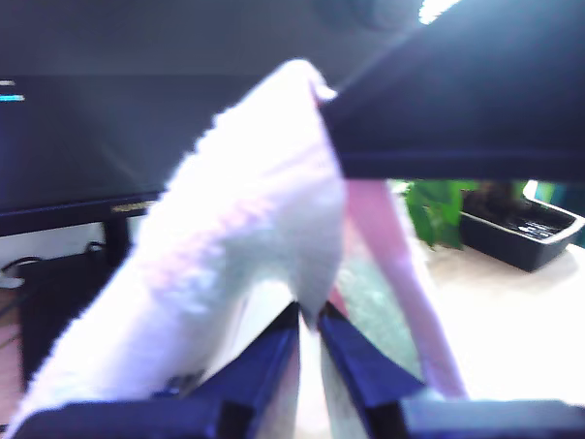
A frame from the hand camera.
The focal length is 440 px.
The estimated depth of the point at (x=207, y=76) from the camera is 33.7cm.
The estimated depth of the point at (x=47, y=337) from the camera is 35.9cm.
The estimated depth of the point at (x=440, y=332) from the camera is 10.2cm.
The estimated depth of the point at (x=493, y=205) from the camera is 55.1cm.
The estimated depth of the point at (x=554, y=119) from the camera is 6.5cm.
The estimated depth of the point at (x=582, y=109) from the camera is 6.3cm.
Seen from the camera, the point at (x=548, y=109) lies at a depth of 6.4cm.
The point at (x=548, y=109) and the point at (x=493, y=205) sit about 53.2cm from each other.
